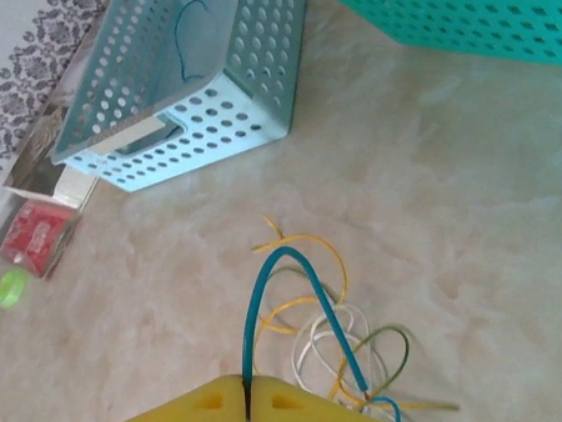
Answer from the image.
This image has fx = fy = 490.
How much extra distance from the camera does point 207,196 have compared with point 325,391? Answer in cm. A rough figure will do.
Approximately 14 cm.

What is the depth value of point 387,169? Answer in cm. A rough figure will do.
30 cm from the camera.

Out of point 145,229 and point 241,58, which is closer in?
Point 241,58 is closer.

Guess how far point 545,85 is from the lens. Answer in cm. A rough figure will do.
The camera is 26 cm from point 545,85.

